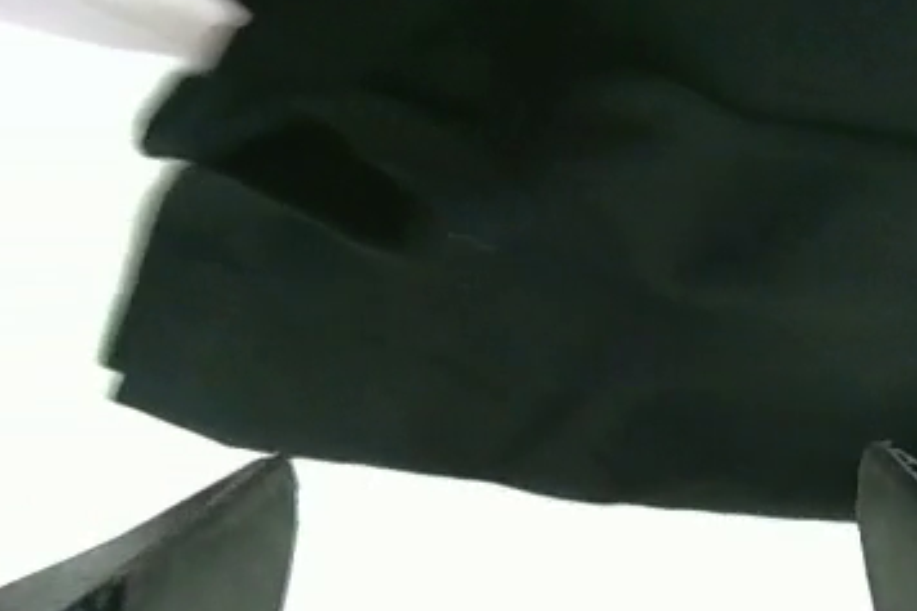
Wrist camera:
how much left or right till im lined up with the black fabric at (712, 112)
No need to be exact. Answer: 3 cm right
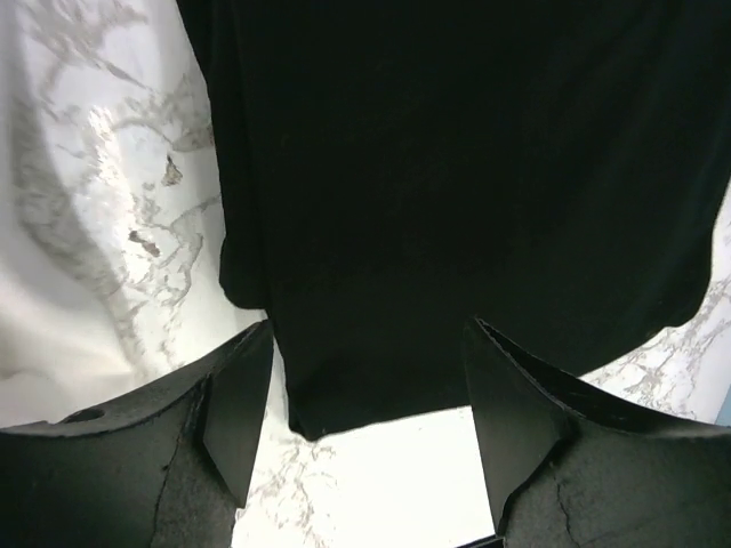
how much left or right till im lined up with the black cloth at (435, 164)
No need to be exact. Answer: 3 cm right
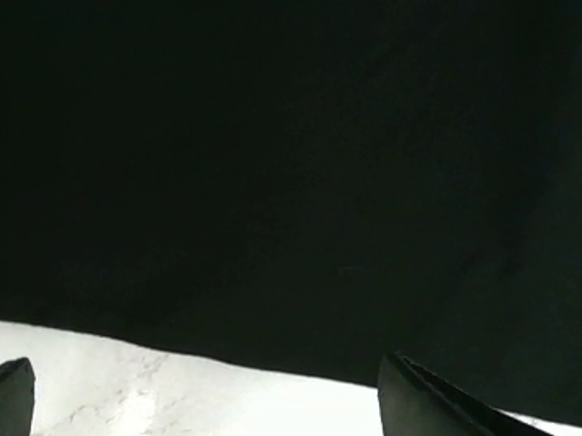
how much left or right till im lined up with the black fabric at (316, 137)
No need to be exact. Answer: 3 cm right
